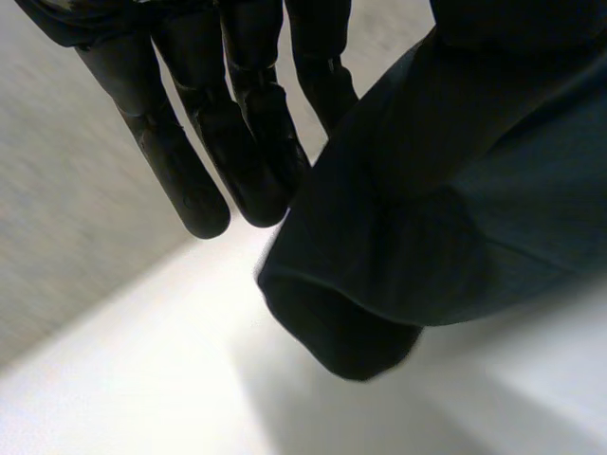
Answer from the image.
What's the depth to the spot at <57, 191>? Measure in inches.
20.7 in
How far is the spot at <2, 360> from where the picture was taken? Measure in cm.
52.7 cm
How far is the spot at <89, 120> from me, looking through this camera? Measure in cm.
52.8 cm
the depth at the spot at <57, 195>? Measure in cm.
52.6 cm
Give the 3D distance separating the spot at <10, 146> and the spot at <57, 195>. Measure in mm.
82 mm
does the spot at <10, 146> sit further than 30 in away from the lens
No
